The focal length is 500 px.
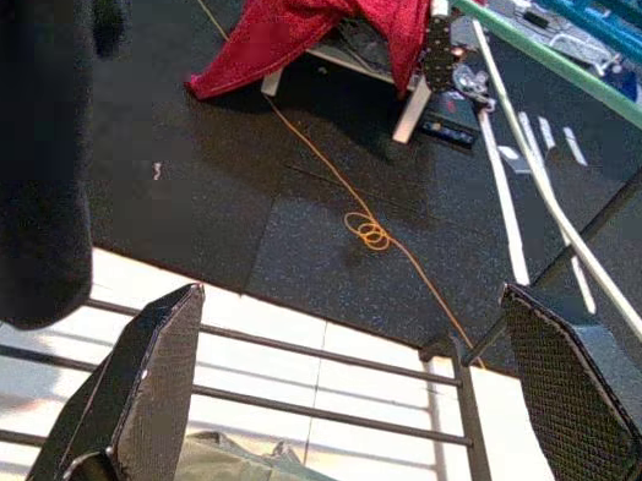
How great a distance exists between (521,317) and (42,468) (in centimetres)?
8.8

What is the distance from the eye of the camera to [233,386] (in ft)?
2.85

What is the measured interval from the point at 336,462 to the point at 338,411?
3.43 inches

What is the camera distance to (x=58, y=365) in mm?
783

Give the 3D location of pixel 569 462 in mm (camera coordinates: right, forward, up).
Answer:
(42, 86, -37)

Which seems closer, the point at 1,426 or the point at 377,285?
the point at 1,426

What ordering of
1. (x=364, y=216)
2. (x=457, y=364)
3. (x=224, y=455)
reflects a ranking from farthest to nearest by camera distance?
(x=364, y=216)
(x=457, y=364)
(x=224, y=455)

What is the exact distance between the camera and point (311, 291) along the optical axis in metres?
1.06

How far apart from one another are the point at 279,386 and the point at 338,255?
0.36 m

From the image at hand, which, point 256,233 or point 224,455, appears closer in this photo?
point 224,455

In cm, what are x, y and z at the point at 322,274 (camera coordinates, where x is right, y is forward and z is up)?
(0.3, 109.9, -7.5)

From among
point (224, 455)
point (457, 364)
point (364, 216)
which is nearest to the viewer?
point (224, 455)

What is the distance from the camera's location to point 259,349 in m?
0.93

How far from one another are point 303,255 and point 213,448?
1.712 ft

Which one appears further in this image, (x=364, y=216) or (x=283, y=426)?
(x=364, y=216)

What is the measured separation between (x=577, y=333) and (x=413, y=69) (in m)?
1.27

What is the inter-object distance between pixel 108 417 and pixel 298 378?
87.8 centimetres

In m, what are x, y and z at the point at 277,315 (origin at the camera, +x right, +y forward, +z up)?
(-0.087, 0.994, -0.148)

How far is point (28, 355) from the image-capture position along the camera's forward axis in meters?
0.76

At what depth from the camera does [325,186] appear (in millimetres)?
1322

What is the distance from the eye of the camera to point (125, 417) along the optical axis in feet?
0.23

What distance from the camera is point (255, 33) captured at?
1.29 meters

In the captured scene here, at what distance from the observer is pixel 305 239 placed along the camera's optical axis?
3.802 ft
